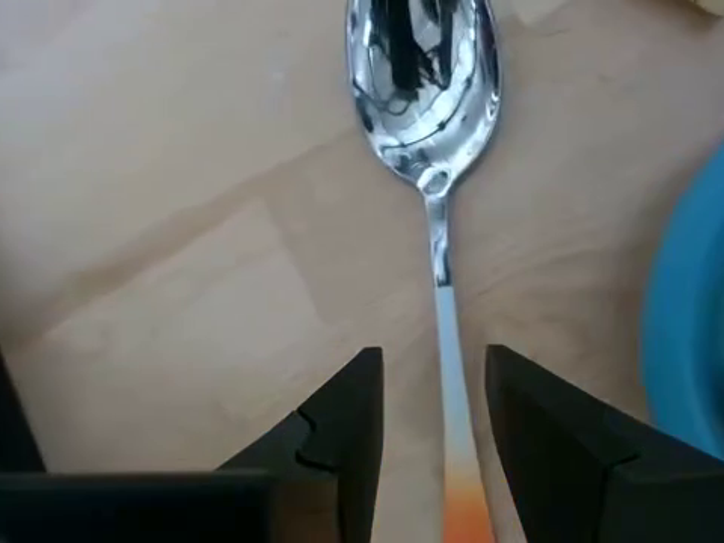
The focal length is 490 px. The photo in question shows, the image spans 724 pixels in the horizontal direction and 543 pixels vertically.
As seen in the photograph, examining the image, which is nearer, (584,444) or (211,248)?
(584,444)

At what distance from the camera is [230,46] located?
0.536 ft

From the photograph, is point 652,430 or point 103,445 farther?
point 103,445

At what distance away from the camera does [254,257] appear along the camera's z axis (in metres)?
0.159

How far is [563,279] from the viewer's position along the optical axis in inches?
5.18

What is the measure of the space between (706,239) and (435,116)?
74 millimetres

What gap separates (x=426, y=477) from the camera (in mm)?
141

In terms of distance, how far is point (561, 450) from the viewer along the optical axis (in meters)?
0.068

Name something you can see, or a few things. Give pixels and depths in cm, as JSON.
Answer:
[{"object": "spoon", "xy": [423, 83], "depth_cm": 13.6}, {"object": "handle", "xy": [447, 340], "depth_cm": 13.7}]

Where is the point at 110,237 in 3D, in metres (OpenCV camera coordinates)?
(-0.088, -0.012, 0.176)

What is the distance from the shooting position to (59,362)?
181 millimetres

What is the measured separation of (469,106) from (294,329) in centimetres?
8.4

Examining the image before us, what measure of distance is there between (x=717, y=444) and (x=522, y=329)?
0.051 metres

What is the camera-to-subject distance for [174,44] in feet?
0.557

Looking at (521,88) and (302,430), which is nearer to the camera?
(302,430)

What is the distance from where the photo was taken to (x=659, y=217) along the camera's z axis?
12.4 cm

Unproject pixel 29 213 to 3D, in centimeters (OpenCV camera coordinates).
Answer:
(-12.4, -2.2, 18.7)

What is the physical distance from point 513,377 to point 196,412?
0.382 feet
